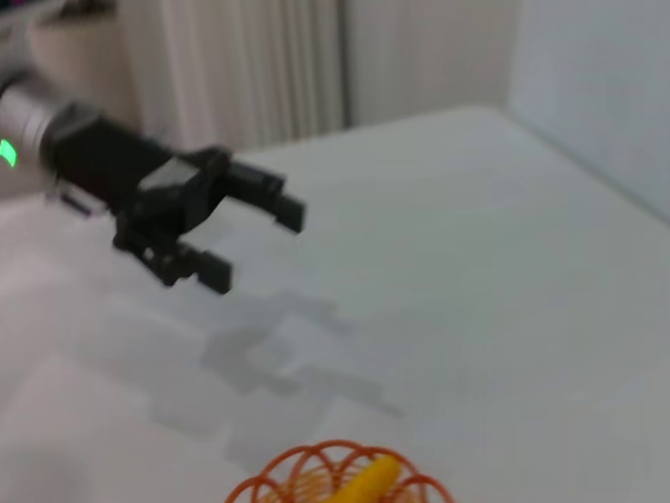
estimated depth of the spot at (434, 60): 111.3 cm.
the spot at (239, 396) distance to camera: 49.7 cm.
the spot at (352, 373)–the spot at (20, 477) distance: 21.9 cm.
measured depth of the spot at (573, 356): 50.3 cm.
